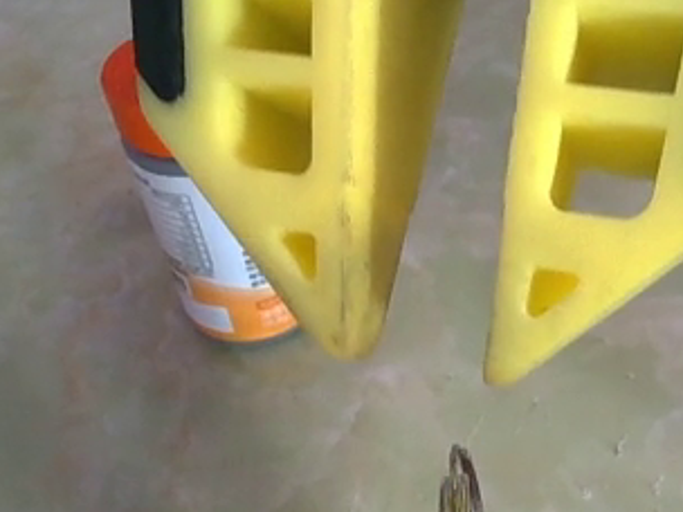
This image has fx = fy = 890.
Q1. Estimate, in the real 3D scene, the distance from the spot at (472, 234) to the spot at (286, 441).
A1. 117 millimeters

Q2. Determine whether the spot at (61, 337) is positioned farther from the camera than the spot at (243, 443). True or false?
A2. true

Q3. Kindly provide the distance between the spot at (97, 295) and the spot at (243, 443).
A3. 101 millimeters

